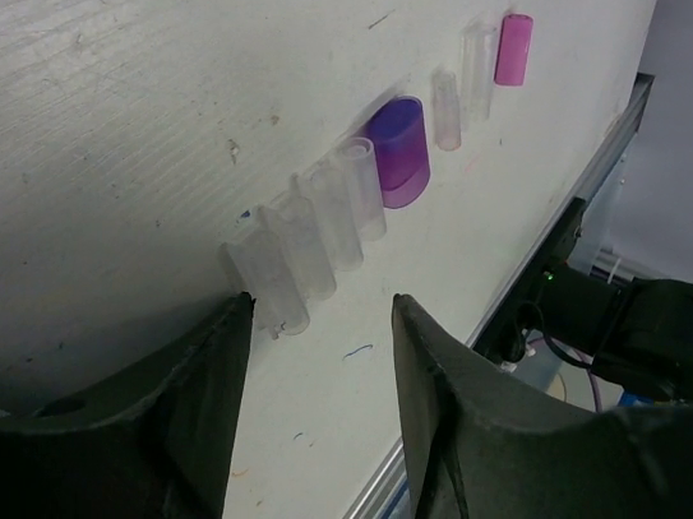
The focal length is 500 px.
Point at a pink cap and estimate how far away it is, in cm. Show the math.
Position in the image: (516, 33)
Opposite edges: (508, 84), (519, 14)
Size in pixels = √((519 − 508)² + (84 − 14)²) = 71 px
Real size ≈ 3.1 cm
Distance = focal length × real size ÷ size in pixels = 500 × 3.1 ÷ 71 = 21.8 cm
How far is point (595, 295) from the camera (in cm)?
40.2
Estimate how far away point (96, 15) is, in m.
0.087
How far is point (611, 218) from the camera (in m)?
0.713
